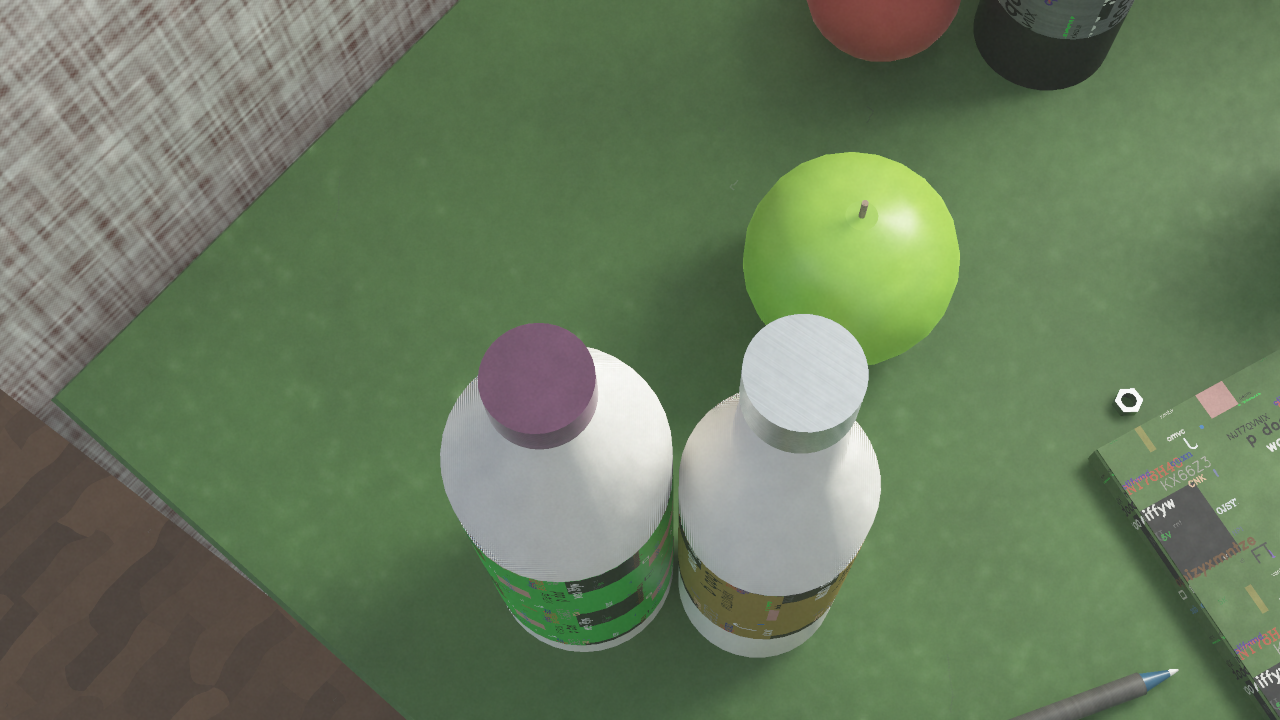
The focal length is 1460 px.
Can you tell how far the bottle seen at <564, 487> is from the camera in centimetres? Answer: Roughly 39.6 cm.
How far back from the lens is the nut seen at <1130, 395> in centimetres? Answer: Roughly 58.2 cm.
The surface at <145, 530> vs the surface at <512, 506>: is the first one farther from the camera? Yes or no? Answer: Yes.
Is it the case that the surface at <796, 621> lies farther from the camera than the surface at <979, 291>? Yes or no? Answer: No.
